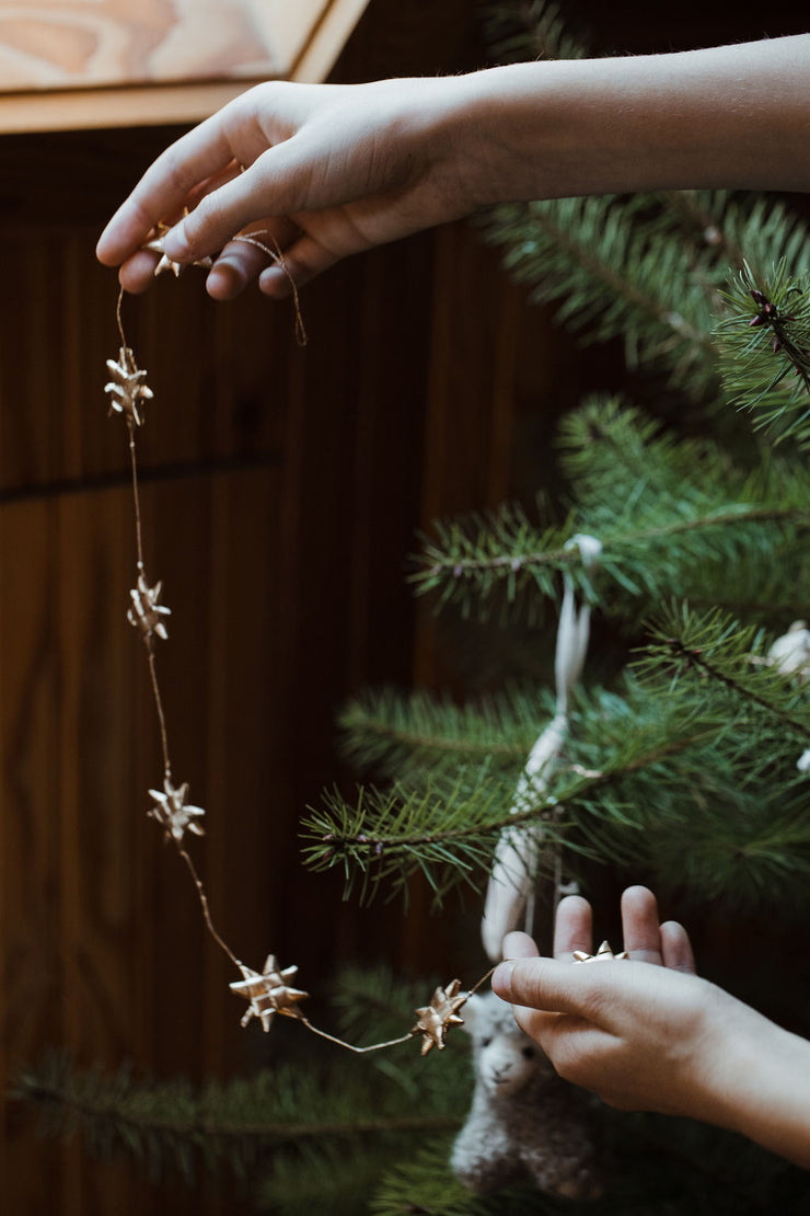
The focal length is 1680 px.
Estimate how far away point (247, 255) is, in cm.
68.8
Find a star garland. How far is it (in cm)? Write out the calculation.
Location: (171, 795)
Edge pixels: (147, 242), (317, 1032)
Apparent size = √((317 − 147)² + (1032 − 242)²) = 808 px
Real size ≈ 32.5 cm
Depth = focal length × real size ÷ apparent size = 1680 × 32.5 ÷ 808 = 67.6 cm
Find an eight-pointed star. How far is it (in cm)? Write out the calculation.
Location: (268, 993)
Edge pixels: (235, 981), (300, 1014)
Apparent size = √((300 − 235)² + (1014 − 981)²) = 73 px
Real size ≈ 2.9 cm
Depth = focal length × real size ÷ apparent size = 1680 × 2.9 ÷ 73 = 66.7 cm
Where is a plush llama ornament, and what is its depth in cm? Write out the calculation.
Location: (521, 1114)
Edge pixels: (475, 997), (553, 1194)
Apparent size = √((553 − 475)² + (1194 − 997)²) = 212 px
Real size ≈ 9.2 cm
Depth = focal length × real size ÷ apparent size = 1680 × 9.2 ÷ 212 = 72.9 cm
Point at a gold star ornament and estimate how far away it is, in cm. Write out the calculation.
Location: (126, 387)
Edge pixels: (122, 346), (136, 426)
Apparent size = √((136 − 122)² + (426 − 346)²) = 81 px
Real size ≈ 3.2 cm
Depth = focal length × real size ÷ apparent size = 1680 × 3.2 ÷ 81 = 66.4 cm
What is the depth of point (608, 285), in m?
0.880
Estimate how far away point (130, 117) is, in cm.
81.2
